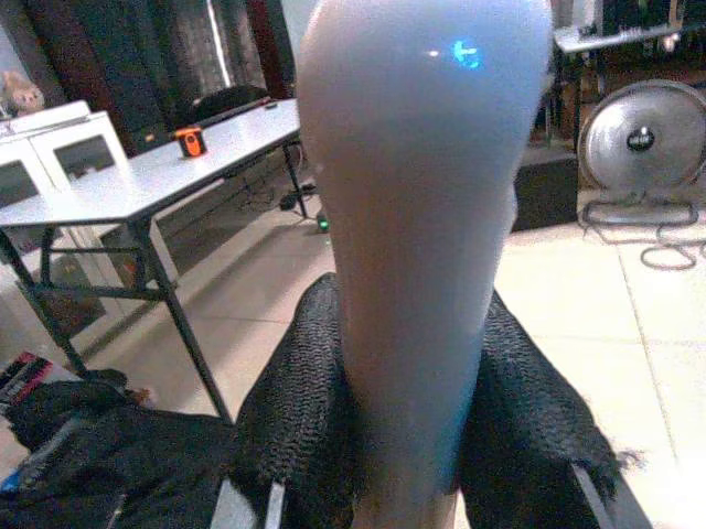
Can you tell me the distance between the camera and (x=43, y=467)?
89.5 centimetres

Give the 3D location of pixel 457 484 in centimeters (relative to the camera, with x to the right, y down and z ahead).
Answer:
(1.7, 3.7, 7.5)

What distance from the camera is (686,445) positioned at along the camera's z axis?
90.5cm

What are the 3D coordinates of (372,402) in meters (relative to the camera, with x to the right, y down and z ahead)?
(0.002, 0.019, 0.062)

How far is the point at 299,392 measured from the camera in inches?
2.42

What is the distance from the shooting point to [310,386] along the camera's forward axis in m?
0.062

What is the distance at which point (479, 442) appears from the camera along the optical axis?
0.066m

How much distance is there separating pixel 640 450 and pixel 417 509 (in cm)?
107.1

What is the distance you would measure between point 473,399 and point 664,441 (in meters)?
1.107

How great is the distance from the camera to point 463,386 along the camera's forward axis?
0.202 ft

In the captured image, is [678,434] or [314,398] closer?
[314,398]

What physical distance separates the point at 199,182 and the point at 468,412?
3.374ft

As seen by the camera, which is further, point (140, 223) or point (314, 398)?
point (140, 223)

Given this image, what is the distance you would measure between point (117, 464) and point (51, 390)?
1.057 ft

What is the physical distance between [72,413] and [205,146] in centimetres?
78.3

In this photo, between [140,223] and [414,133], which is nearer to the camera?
[414,133]

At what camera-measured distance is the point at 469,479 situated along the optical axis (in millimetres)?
71

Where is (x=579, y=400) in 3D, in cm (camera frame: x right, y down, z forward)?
(3.2, 1.9, 6.4)

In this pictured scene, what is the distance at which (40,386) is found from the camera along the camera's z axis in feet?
3.352

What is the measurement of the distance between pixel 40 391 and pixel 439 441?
1223 mm

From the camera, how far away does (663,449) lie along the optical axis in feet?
2.985
